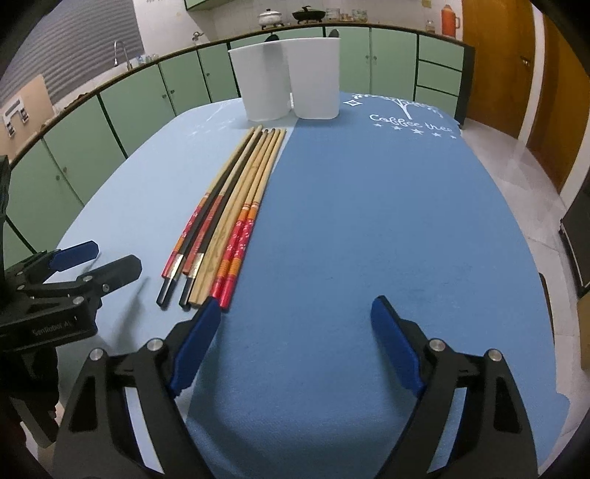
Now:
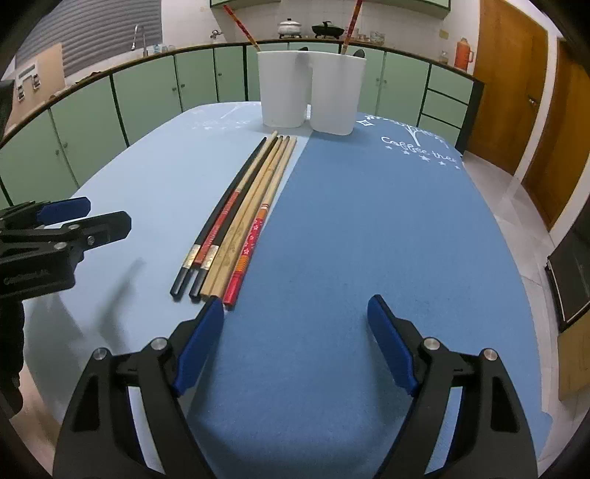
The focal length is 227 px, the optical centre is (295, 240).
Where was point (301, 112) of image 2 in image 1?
[284, 102]
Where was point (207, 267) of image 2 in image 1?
[193, 276]
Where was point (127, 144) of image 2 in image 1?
[125, 157]
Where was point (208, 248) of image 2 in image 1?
[194, 256]
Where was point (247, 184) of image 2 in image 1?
[230, 185]
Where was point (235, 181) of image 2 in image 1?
[218, 185]
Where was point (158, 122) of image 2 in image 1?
[153, 131]
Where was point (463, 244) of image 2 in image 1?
[463, 221]
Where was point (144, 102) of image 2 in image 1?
[136, 114]
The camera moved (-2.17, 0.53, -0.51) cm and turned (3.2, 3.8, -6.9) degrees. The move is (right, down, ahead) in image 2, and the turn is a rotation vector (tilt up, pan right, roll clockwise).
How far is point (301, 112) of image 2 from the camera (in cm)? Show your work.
Same point in image 1: (284, 102)
Lens distortion: too large to triangulate
Estimated depth ≈ 30.0 cm
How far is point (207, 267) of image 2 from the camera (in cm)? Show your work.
Same point in image 1: (193, 276)
Lens distortion: too large to triangulate
Estimated depth ≈ 13.6 cm
